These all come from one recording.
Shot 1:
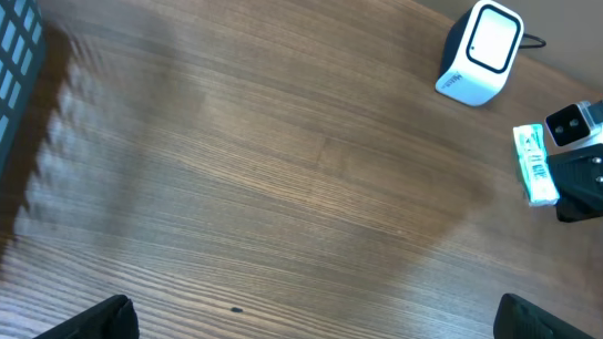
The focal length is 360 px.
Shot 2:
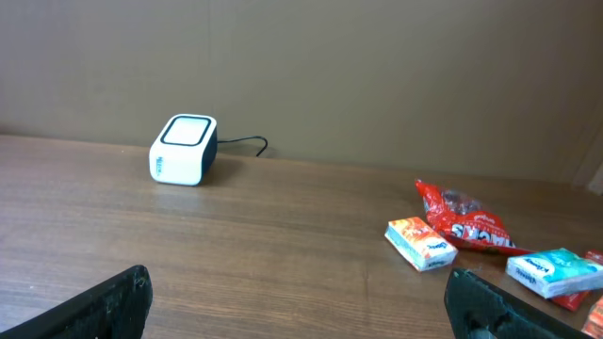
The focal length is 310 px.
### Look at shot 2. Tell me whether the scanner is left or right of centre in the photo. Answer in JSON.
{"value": "left"}

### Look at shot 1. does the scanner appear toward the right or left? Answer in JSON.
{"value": "right"}

